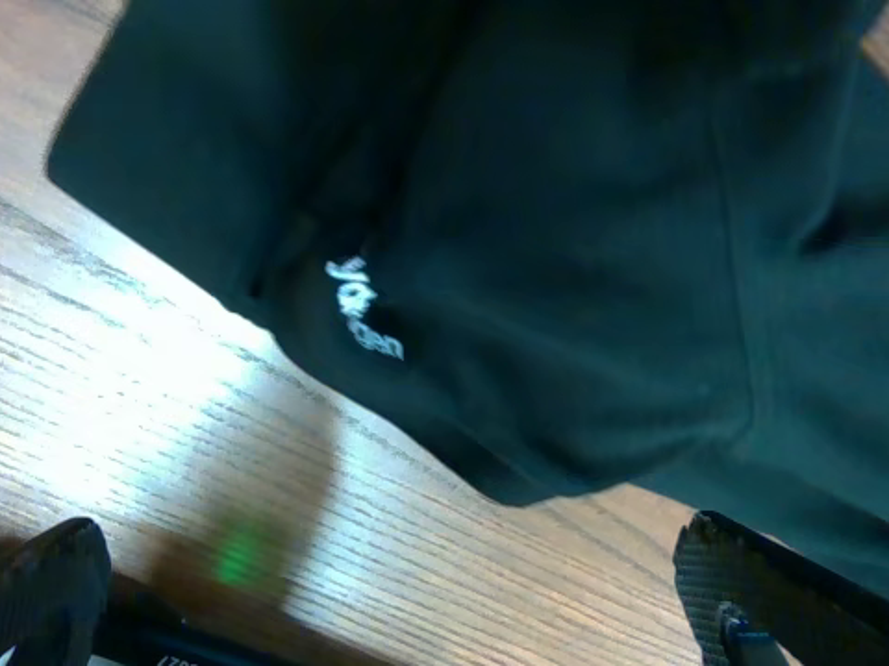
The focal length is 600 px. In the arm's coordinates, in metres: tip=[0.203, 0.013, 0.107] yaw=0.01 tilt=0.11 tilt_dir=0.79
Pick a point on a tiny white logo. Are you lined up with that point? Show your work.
Tiny white logo: at (354, 295)
Going straight down, the gripper lands at: (364, 311)
Gap right in the picture ≈ -0.003 m
Gap up in the picture ≈ 0.006 m
Picture right, in the arm's axes = (cos(yaw), sin(yaw)) = (cos(0.01), sin(0.01)) = (1.000, 0.010)
Picture up, in the arm's axes = (-sin(yaw), cos(yaw)) = (-0.010, 1.000)
Move = gap right × picture right + gap up × picture up = -0.003 × (1.000, 0.010) + 0.006 × (-0.010, 1.000) = (-0.003, 0.006) m
Target = tip + move = (0.203, 0.013) + (-0.003, 0.006) = (0.200, 0.019) m
Distance to move = √((-0.003)² + 0.006²) = 0.007 m
Lined up (within 0.02 m)? 0.007 < 0.02, so yes
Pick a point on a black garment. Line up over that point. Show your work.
Black garment: at (651, 204)
Going straight down, the gripper lands at: (364, 311)
Gap right in the picture ≈ 0.093 m
Gap up in the picture ≈ 0.035 m
Picture right, in the arm's axes = (cos(yaw), sin(yaw)) = (cos(0.01), sin(0.01)) = (1.000, 0.010)
Picture up, in the arm's axes = (-sin(yaw), cos(yaw)) = (-0.010, 1.000)
Move = gap right × picture right + gap up × picture up = 0.093 × (1.000, 0.010) + 0.035 × (-0.010, 1.000) = (0.093, 0.036) m
Target = tip + move = (0.203, 0.013) + (0.093, 0.036) = (0.296, 0.049) m
Distance to move = √(0.093² + 0.036²) = 0.100 m
Lined up to begin with (within 0.02 m)? 0.100 ≥ 0.02, so no
